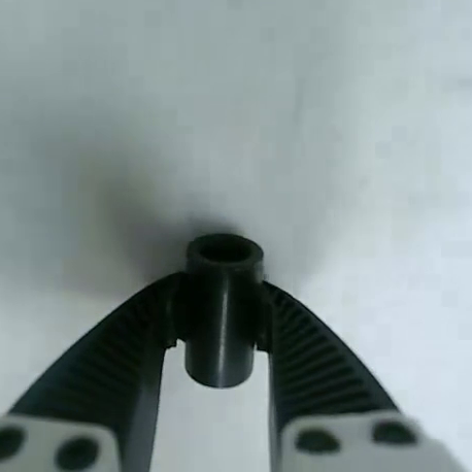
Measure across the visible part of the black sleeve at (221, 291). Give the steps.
Physical size ≈ 4.5 cm
Edge pixels: (221, 233), (221, 388)
Apparent size = 388 - 233 = 155 px
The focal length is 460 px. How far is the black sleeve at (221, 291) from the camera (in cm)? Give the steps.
Distance = focal length × physical size / apparent size = 460 × 4.5 / 155 = 13.4 cm
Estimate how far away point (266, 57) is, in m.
0.124
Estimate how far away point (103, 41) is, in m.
0.122
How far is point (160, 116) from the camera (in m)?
0.130
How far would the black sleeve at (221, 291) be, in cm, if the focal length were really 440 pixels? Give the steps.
Distance = focal length × physical size / apparent size = 440 × 4.5 / 155 = 12.8 cm
